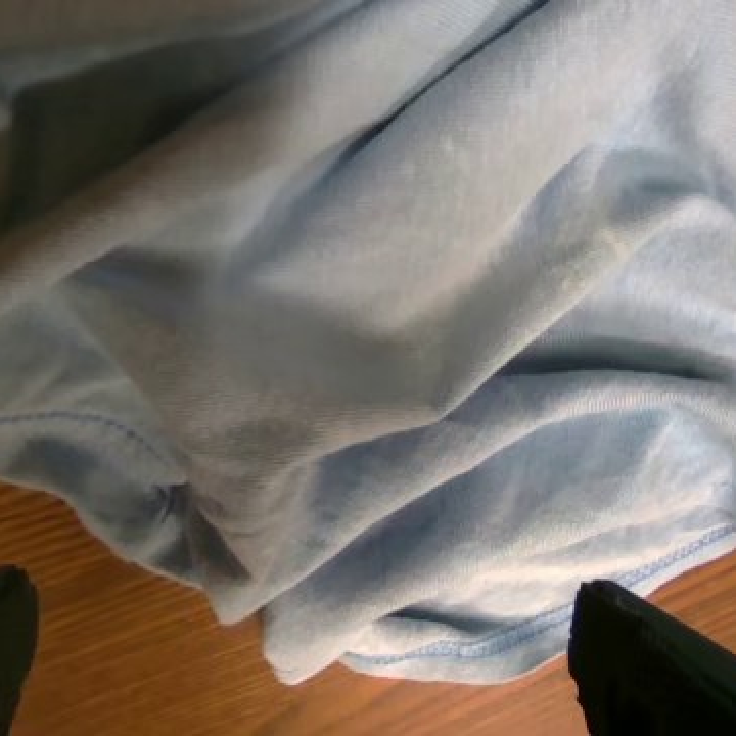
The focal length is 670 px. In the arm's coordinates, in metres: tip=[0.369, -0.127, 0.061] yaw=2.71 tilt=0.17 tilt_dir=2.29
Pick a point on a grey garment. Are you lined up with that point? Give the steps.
Grey garment: pixel (391, 287)
Where the gripper would land: (264, 392)
Gap right in the picture ≈ 0.028 m
Gap up in the picture ≈ 0.021 m
Picture right, in the arm's axes = (cos(yaw), sin(yaw)) = (cos(2.71), sin(2.71)) = (-0.908, 0.418)
Picture up, in the arm's axes = (-sin(yaw), cos(yaw)) = (-0.418, -0.908)
Move = gap right * picture right + gap up * picture up = 0.028 * (-0.908, 0.418) + 0.021 * (-0.418, -0.908) = (-0.034, -0.007) m
Target = tip + move = (0.369, -0.127) + (-0.034, -0.007) = (0.335, -0.134) m
Distance to move = sqrt((-0.034)^2 + (-0.007)^2) = 0.035 m
Lined up (within 0.02 m)? 0.035 >= 0.02, so no
